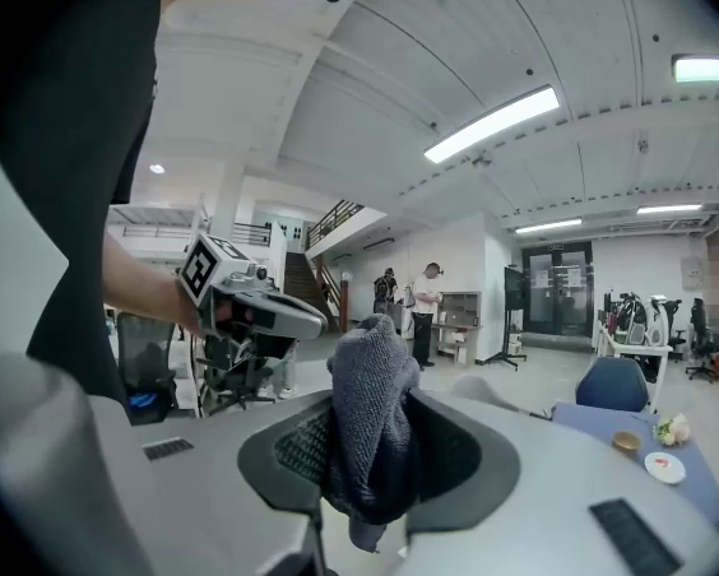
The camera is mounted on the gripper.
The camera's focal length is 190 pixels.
Q1. Between the surface at [513, 349] and the surface at [496, 268], how far is it (metres)?
A1. roughly 1.78 metres

Q2. I want to know how far the surface at [458, 223] is from the camera. Use metres.
A2. roughly 3.59 metres

Q3. Not the pixel distance, the real one: how far is the surface at [398, 254] from the surface at [458, 223] (metres)?
A3. roughly 1.84 metres

Q4. Is the surface at [398, 254] in front of the surface at [330, 161], as seen from the camera? Reply YES or NO.
A4. NO

Q5. Let me check the distance from the surface at [356, 122] to the surface at [330, 161]. Use metres.
A5. roughly 0.73 metres

Q6. Could you figure out which of the surface at [496, 268] and the surface at [356, 122] is farther away?
A6. the surface at [496, 268]

Q7. Does the surface at [365, 124] appear closer to the camera than the surface at [513, 349] in this picture? Reply YES or NO.
A7. YES

